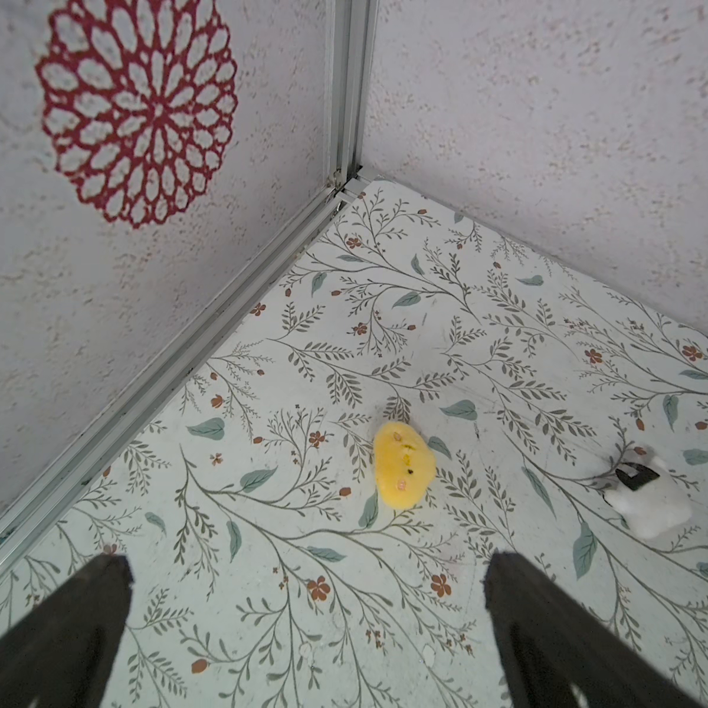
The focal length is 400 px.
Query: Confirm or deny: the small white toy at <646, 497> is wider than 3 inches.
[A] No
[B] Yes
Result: A
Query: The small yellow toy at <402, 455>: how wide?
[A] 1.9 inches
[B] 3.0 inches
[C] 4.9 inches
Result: A
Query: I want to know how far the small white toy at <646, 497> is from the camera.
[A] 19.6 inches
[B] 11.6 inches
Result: B
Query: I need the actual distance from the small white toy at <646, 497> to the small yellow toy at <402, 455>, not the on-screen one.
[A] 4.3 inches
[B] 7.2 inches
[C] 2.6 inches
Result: B
